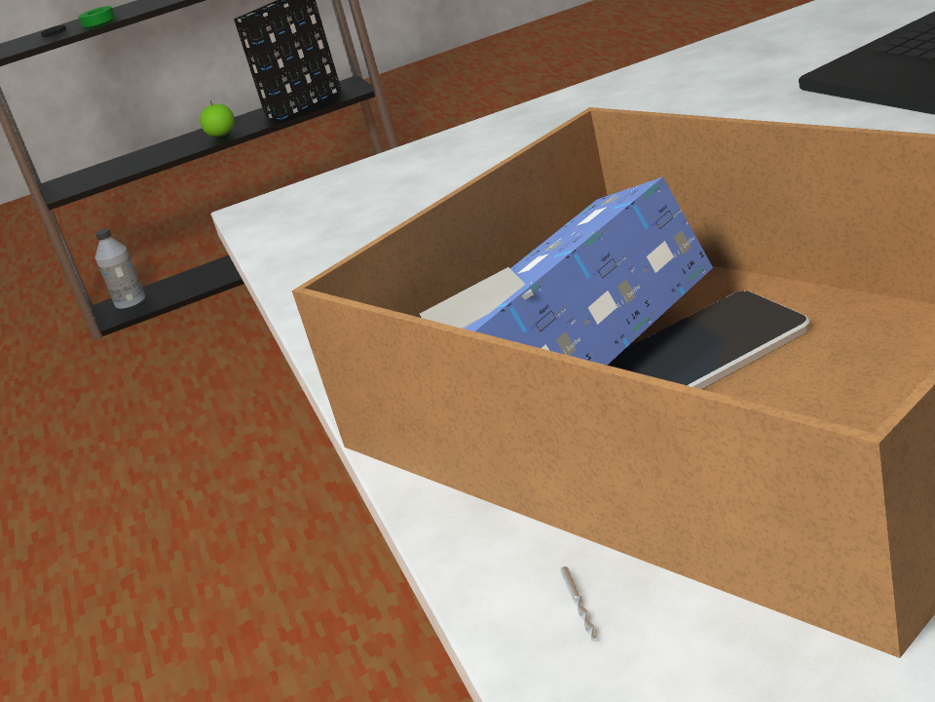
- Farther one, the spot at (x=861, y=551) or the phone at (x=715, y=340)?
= phone at (x=715, y=340)
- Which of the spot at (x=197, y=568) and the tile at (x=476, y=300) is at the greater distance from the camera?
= spot at (x=197, y=568)
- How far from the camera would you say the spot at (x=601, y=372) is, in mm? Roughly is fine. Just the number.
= 635
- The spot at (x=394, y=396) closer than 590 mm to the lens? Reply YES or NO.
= NO
